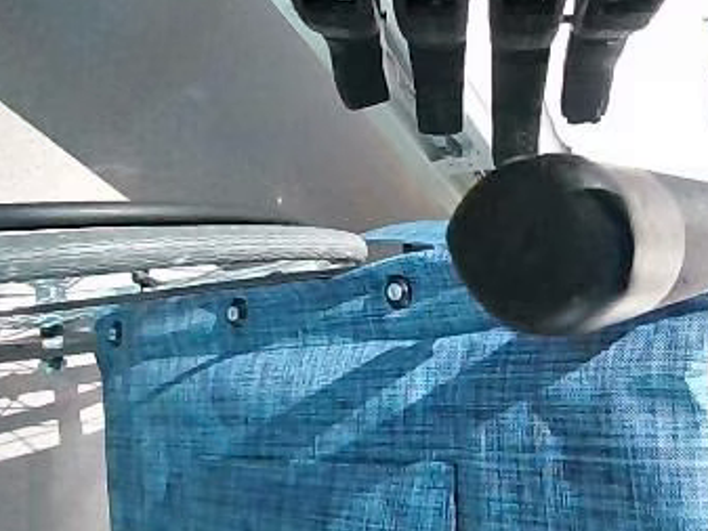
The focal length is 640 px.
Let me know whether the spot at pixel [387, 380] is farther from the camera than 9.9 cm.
Yes.
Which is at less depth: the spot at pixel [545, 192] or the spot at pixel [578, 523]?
The spot at pixel [545, 192].
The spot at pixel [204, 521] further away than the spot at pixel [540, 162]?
Yes.
